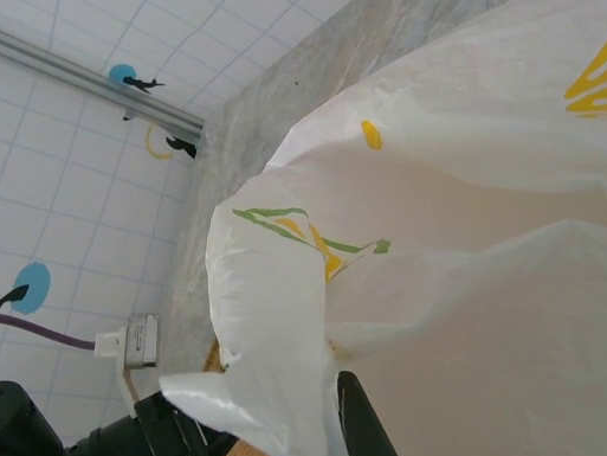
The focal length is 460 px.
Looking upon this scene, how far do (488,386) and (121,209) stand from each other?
781 millimetres

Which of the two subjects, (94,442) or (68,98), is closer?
(94,442)

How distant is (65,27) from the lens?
73.0 cm

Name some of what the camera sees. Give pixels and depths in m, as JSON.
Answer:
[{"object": "plastic bag", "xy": [473, 299], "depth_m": 0.211}]

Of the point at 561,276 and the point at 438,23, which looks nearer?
the point at 561,276

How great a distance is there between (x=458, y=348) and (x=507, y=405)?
3.4 centimetres

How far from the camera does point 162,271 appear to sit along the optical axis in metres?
0.89

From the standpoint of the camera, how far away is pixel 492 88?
0.18 meters

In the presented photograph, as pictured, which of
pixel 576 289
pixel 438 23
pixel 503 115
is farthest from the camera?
pixel 438 23

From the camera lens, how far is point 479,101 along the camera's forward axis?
176 millimetres

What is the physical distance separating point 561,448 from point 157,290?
0.78m

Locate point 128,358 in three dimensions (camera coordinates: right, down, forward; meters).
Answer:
(-0.136, 0.102, 0.366)

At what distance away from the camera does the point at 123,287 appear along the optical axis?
0.84 meters

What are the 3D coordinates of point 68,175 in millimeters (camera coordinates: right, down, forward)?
(-409, -91, 819)

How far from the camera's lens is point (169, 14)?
0.66 m

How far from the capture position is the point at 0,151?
76.8 cm

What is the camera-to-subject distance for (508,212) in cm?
21.2

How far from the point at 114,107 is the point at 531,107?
2.790ft
